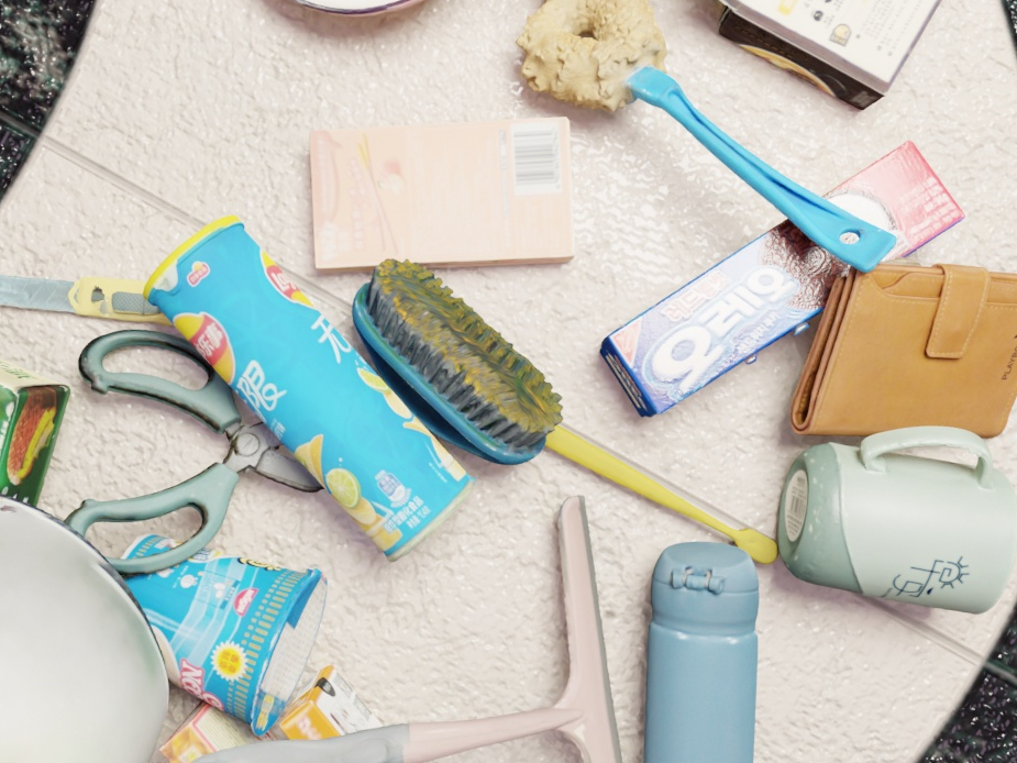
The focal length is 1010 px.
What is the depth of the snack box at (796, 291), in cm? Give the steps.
Opposite edges: (621, 388), (939, 178)
Actual size parallel to the image plane ≈ 22.2 cm
Size in pixels = √((939 - 621)² + (388 - 178)²) = 381 px
Depth = focal length · actual size / size in pixels = 1010 · 22.2 / 381 = 58.9 cm
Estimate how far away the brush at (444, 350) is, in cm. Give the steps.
Opposite edges: (359, 288), (538, 452)
Actual size parallel to the image plane ≈ 14.2 cm
Size in pixels = √((538 - 359)² + (452 - 288)²) = 243 px
Depth = focal length · actual size / size in pixels = 1010 · 14.2 / 243 = 59.0 cm
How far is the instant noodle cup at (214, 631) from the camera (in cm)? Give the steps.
Opposite edges: (127, 584), (327, 584)
Actual size parallel to the image plane ≈ 11.7 cm
Size in pixels = 327 - 127 = 200 px
Depth = focal length · actual size / size in pixels = 1010 · 11.7 / 200 = 59.1 cm
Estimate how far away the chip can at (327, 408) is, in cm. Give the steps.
Opposite edges: (180, 244), (438, 524)
Actual size parallel to the image plane ≈ 22.0 cm
Size in pixels = √((438 - 180)² + (524 - 244)²) = 381 px
Depth = focal length · actual size / size in pixels = 1010 · 22.0 / 381 = 58.3 cm
